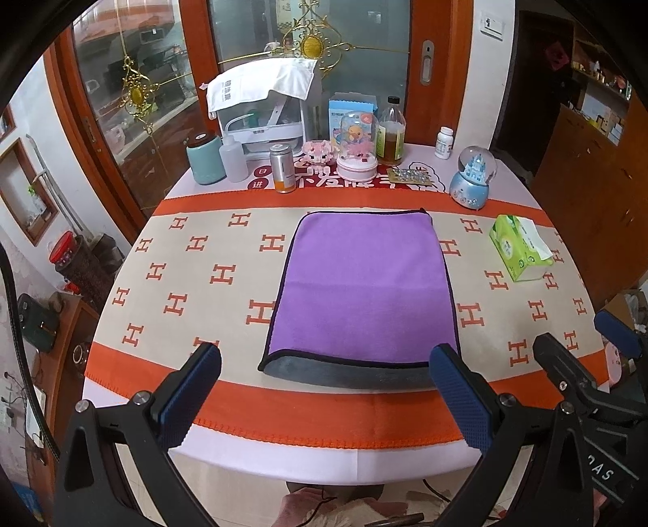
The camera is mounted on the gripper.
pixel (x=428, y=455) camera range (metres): 0.246
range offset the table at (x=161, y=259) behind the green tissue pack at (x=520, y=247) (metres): 0.099
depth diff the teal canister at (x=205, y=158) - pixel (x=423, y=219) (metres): 0.085
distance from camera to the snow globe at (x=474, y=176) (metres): 0.473
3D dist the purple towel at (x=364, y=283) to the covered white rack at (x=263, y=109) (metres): 0.538
